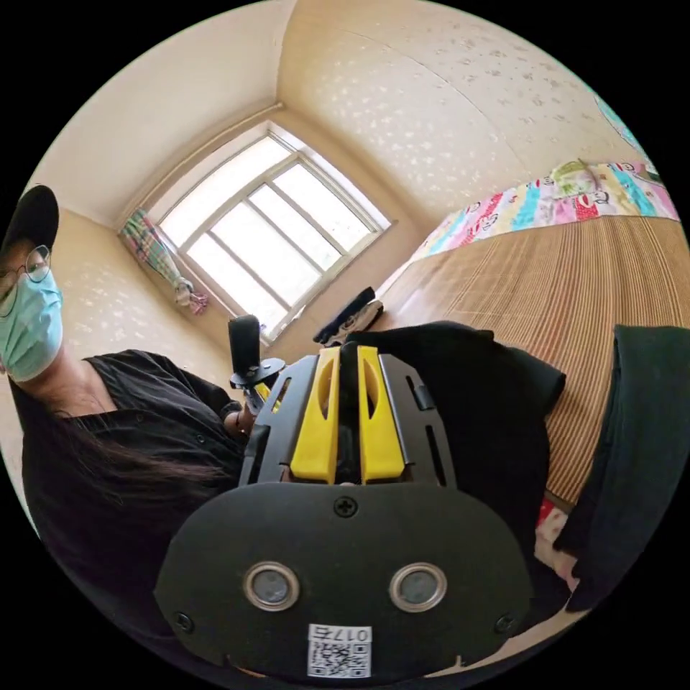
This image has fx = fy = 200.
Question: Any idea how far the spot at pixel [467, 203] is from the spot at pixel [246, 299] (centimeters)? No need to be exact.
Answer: ~222 cm

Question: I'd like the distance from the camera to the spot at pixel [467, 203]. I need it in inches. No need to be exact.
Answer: ~48 in

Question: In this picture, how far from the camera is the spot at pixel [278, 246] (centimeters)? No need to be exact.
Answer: ~182 cm

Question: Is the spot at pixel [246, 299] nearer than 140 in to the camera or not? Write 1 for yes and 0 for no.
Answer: 1

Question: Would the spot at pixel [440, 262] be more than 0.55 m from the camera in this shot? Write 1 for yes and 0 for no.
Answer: 1

